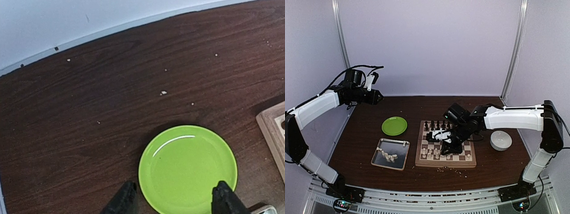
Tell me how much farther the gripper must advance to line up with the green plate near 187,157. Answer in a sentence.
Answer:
In the pointing direction, the distance still to close between the jaws and the green plate near 187,157 is 17.3 cm.
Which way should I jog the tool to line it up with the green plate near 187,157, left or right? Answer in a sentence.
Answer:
To grasp the green plate near 187,157, the jaws have to slide right.
